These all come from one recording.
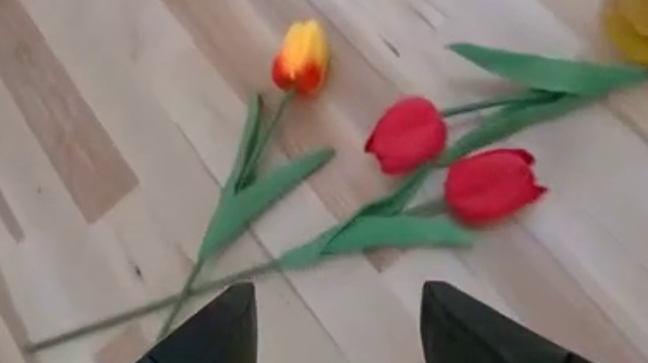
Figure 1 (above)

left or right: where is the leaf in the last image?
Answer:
right
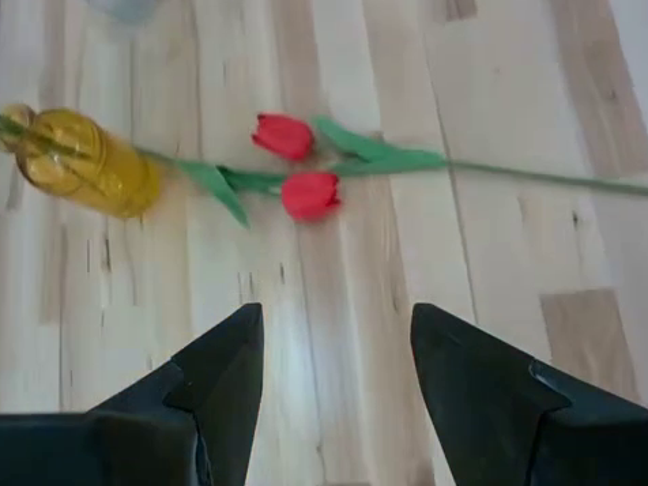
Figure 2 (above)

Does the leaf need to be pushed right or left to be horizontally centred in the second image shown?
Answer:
right
